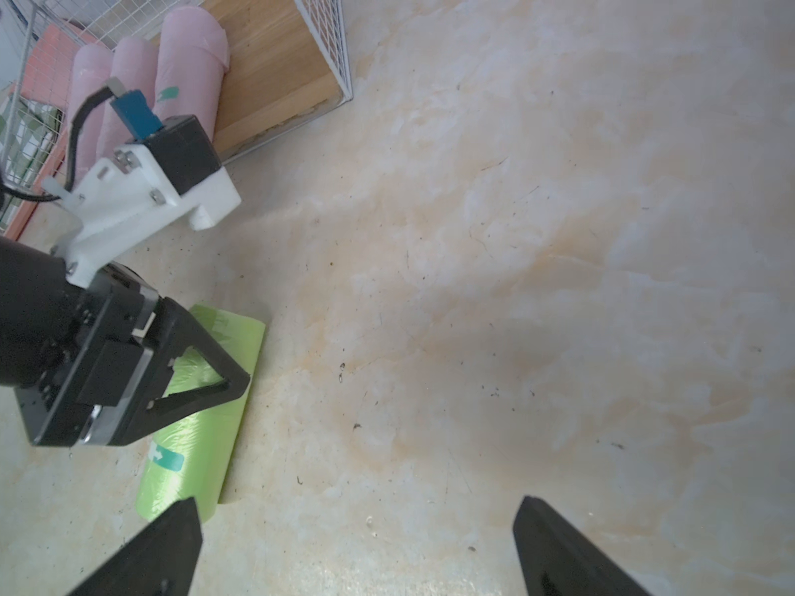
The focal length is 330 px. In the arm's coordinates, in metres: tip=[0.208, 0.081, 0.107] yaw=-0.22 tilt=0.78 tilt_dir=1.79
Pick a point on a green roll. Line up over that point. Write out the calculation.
Green roll: pixel (189, 454)
Spot straight below the gripper: (433, 455)
Offset right in the picture ≈ -0.133 m
Offset up in the picture ≈ -0.002 m
Picture right, in the arm's axes = (cos(yaw), sin(yaw)) = (cos(-0.22), sin(-0.22)) = (0.976, -0.218)
Picture up, in the arm's axes = (-sin(yaw), cos(yaw)) = (0.218, 0.976)
Move = offset right × picture right + offset up × picture up = -0.133 × (0.976, -0.218) + (-0.002) × (0.218, 0.976) = (-0.130, 0.027) m
New position = tip + move = (0.208, 0.081) + (-0.130, 0.027) = (0.078, 0.108) m
Length of the move = √((-0.130)² + 0.027²) = 0.133 m
Lined up already (within 0.02 m)? 0.133 ≥ 0.02, so no
